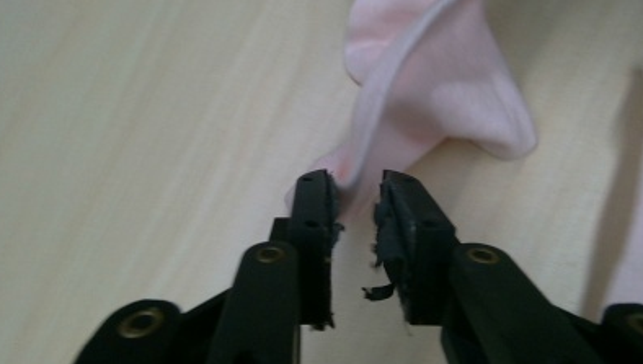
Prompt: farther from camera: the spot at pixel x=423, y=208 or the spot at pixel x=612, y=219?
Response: the spot at pixel x=612, y=219

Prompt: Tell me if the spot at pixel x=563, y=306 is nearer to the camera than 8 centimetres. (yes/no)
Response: no

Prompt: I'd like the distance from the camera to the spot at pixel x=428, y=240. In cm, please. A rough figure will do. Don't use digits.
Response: eight centimetres

